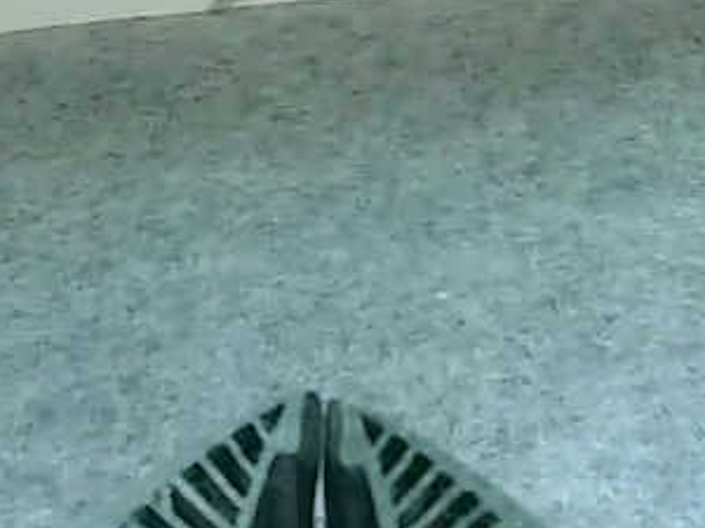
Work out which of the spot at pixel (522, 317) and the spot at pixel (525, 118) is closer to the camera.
The spot at pixel (522, 317).

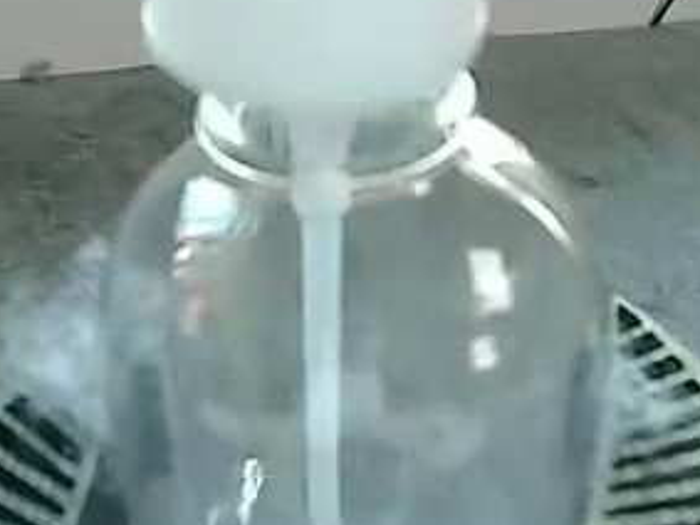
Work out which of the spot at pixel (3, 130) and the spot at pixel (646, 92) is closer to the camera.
The spot at pixel (3, 130).

